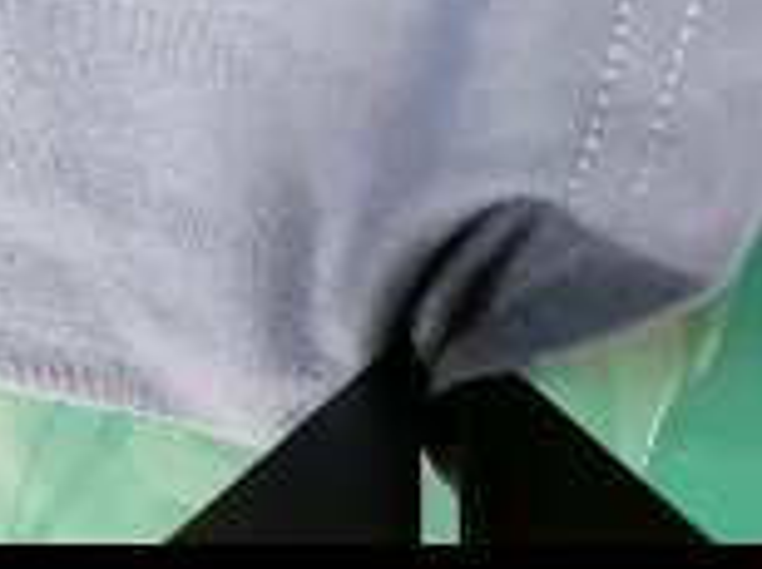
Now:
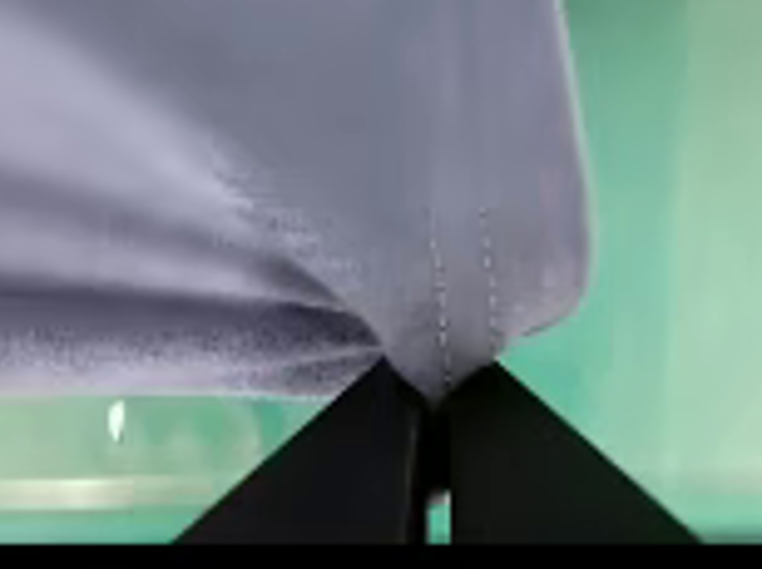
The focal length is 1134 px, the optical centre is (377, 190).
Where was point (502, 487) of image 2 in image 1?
on the gripper
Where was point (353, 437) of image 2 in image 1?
on the gripper
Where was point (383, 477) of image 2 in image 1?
on the gripper
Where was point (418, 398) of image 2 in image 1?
on the gripper
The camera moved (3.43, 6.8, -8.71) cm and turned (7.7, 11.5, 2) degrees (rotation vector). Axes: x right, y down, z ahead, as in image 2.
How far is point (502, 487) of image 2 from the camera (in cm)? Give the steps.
Same point in image 1: it moves with the camera, so can't triangulate
Depth ≈ 11.9 cm
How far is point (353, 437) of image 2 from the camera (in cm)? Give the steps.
Same point in image 1: it moves with the camera, so can't triangulate
Depth ≈ 12.7 cm
